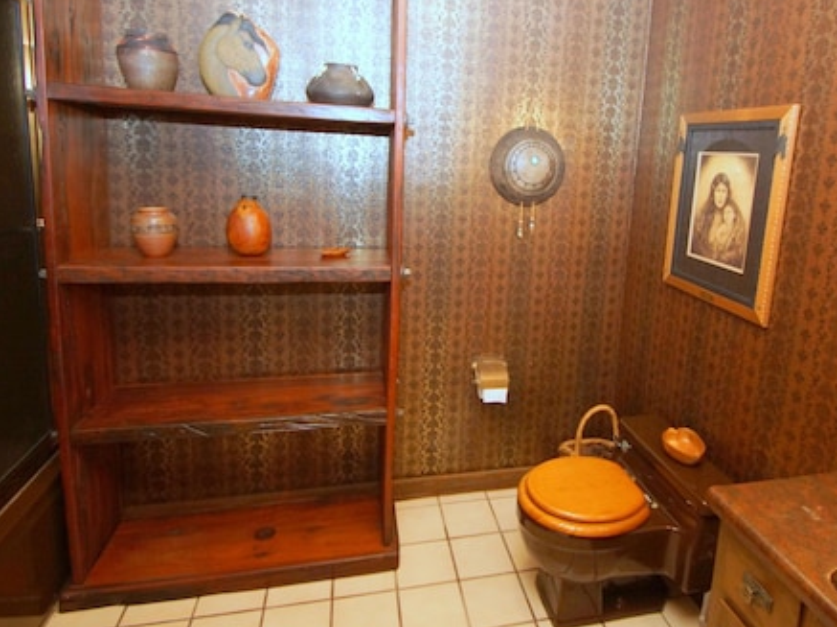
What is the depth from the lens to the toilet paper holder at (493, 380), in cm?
226.2
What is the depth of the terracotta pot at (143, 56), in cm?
166.8
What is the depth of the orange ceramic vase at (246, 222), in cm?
187.0
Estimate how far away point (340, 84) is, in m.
1.81
